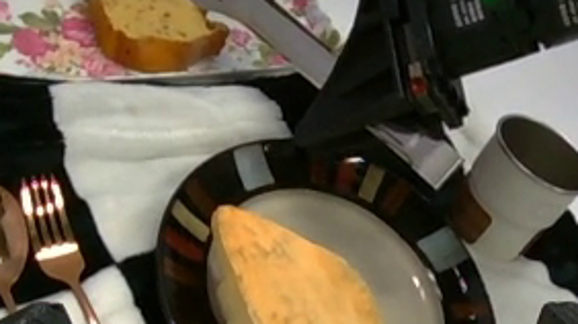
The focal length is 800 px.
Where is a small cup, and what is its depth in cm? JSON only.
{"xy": [523, 179], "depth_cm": 53.0}
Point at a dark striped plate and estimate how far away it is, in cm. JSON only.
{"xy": [347, 204], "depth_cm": 53.5}
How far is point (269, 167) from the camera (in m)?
0.51
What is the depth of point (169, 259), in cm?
43.4
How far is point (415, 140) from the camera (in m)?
0.50
